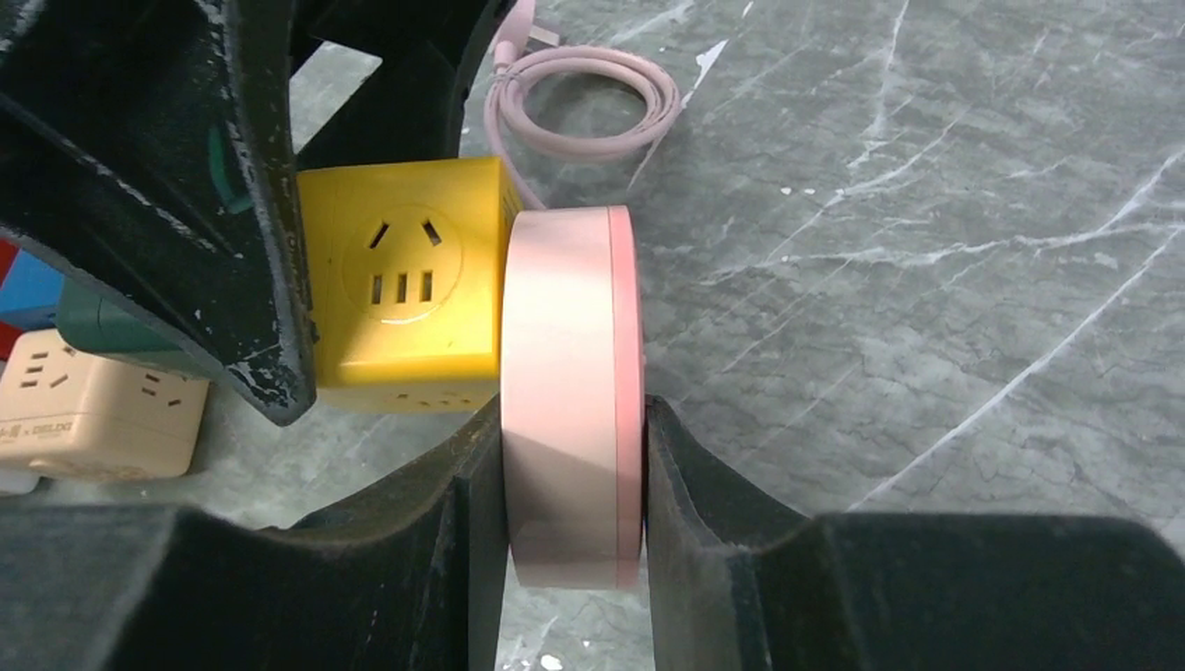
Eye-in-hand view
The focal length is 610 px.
Prompt: Would a student be correct in claiming the camera is closer to the pink round socket block at [569, 297] than to the plug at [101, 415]?
Response: yes

Prompt: If you spun the picture half a turn, which of the plug or the pink round socket block at [569, 297] would sit lower in the frame?
Response: the pink round socket block

Prompt: If something struck the yellow cube socket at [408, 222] on its left as seen in the photo, would the yellow cube socket move toward the edge or the middle of the frame?
Response: the middle

Prompt: To push the plug closer to the yellow cube socket, which way in the camera image should the gripper shove it, left or right?
Response: right

Prompt: Plotting raw top-origin pixel (x, y) centers on a standard y-up chart, which point sits nearer the chart's bottom, the plug or the yellow cube socket?
Response: the yellow cube socket

Prompt: Does the left side of the frame lie nearer to the plug than the right side does?
Response: yes

